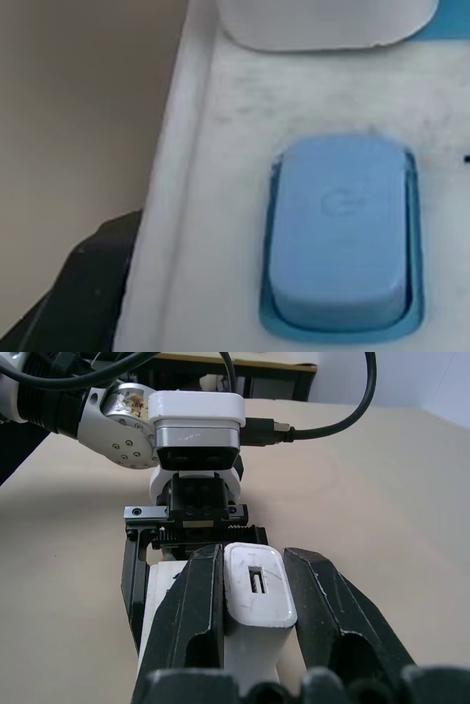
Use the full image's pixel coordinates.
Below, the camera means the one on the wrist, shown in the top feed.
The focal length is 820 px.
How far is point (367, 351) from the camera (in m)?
0.06
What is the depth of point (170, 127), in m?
0.08
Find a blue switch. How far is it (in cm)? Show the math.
Pixel: (338, 235)
Edge pixels: (341, 133), (341, 342)
Size in pixels = 342 − 133 = 209 px
Real size ≈ 1.8 cm
Distance from the camera = focal length × real size ÷ size in pixels = 820 × 1.8 ÷ 209 = 7.1 cm
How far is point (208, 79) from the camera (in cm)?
8.1
